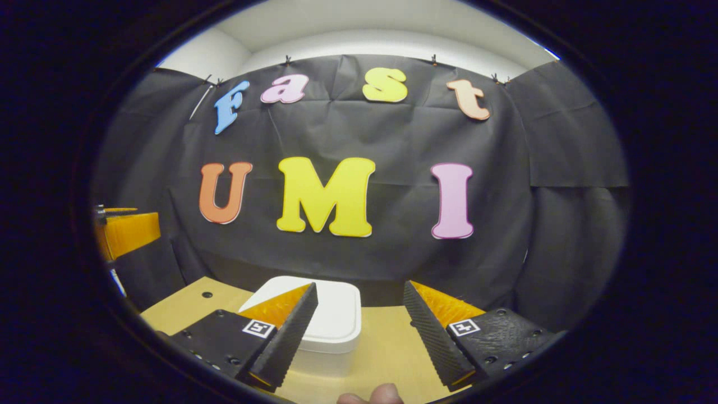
Question: For this image, determine the depth of the surface at (268, 212). Use a full sentence.
Answer: The camera depth at the surface at (268, 212) is 0.594 m.

Question: Distance between the surface at (366, 289) and the surface at (480, 206) please
Use a full sentence.
Answer: As the crow flies, the surface at (366, 289) to the surface at (480, 206) is 0.543 m.

Question: What is the distance between the camera and the surface at (355, 201)? Use a full sentence.
Answer: The image puts the surface at (355, 201) at a depth of 0.590 m.

Question: Camera distance of the surface at (264, 246)? Use a full sentence.
Answer: Looking through the camera, the surface at (264, 246) is about 0.587 m away.

